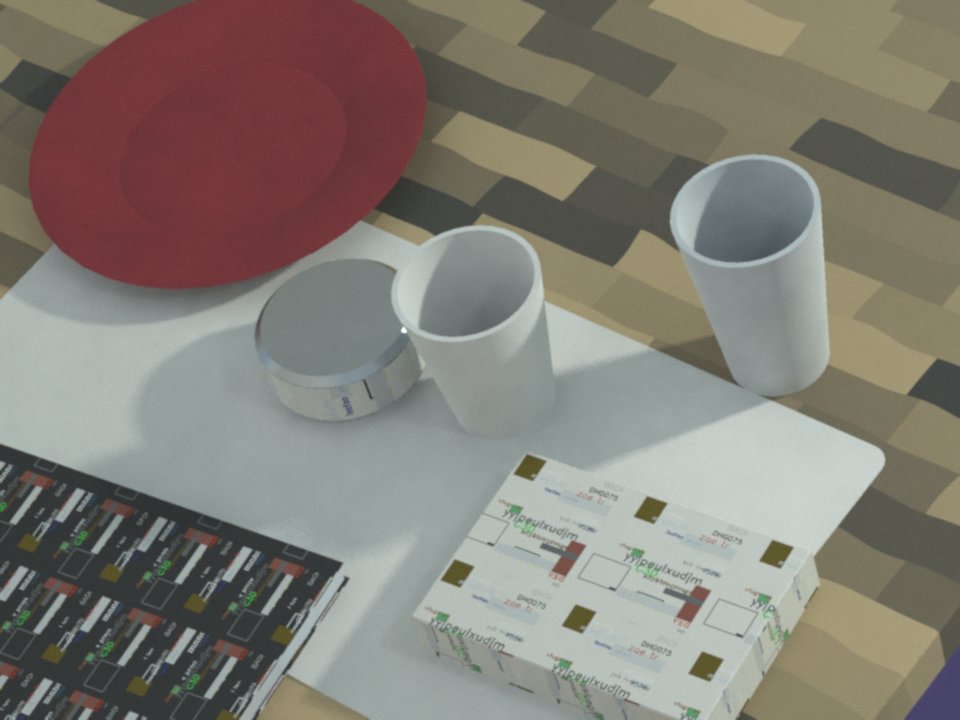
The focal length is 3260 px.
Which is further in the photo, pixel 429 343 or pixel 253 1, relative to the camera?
pixel 253 1

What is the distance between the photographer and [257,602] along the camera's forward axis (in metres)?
1.553

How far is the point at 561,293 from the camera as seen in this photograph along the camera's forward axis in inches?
65.25

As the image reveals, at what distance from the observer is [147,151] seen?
1.784 metres

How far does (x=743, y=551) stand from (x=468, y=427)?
178 millimetres

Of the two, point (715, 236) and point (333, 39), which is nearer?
point (715, 236)

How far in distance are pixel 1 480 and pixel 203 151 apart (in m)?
0.238

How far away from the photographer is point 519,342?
154.6 centimetres

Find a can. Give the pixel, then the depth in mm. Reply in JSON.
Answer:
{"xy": [337, 342], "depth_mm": 1620}

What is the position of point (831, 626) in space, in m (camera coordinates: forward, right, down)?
(1.490, 0.161, 0.122)

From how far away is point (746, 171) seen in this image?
5.068 ft

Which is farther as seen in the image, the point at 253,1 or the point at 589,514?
the point at 253,1

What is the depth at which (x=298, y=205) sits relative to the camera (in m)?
1.732

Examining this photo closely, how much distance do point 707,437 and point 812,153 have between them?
0.189 meters

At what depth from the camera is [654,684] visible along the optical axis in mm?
1454

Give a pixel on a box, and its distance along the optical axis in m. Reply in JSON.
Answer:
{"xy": [615, 598], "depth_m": 1.490}

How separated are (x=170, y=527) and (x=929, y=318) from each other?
385 millimetres

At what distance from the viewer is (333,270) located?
1.652 metres

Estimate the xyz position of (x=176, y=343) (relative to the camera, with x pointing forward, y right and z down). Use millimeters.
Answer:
(1692, -158, -9)
